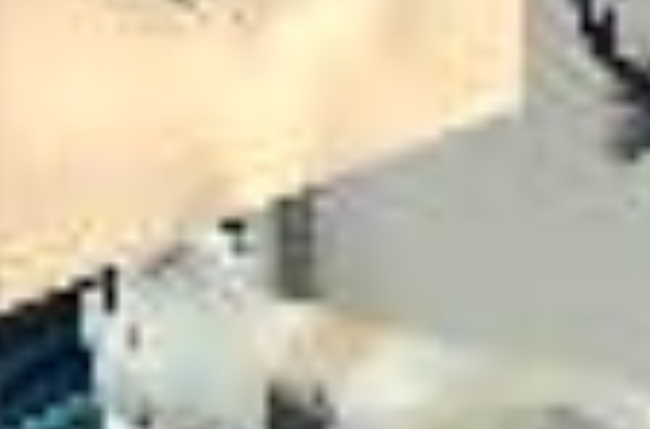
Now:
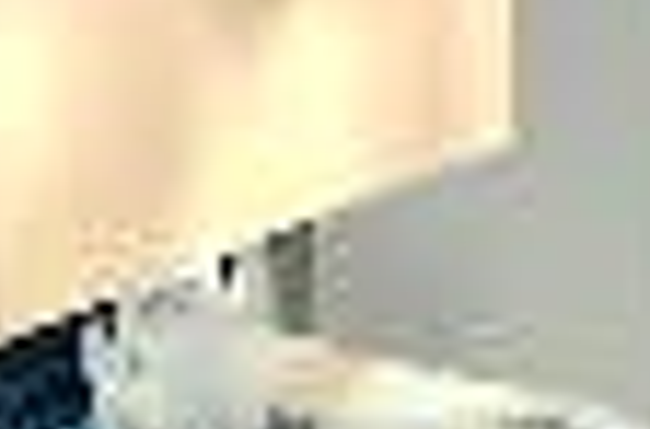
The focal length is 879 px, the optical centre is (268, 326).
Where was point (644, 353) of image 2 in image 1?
[647, 322]
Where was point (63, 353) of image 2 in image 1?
[64, 320]
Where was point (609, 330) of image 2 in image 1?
[613, 298]
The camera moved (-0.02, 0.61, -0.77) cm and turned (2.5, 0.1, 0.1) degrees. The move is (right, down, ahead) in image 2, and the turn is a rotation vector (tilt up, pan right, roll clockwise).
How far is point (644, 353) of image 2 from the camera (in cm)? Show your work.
Match in image 1: (647, 322)
Lens distortion: too large to triangulate
Depth ≈ 121.9 cm
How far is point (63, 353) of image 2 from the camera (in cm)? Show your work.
Match in image 1: (64, 320)
Lens distortion: small
With the camera's turn undone = (64, 320) rotated by (-2.5, -0.1, -0.1) degrees = (62, 359)
Parallax in y = 359 − 353 = 6 px, too small to triangulate
Depth ≈ 50.4 cm
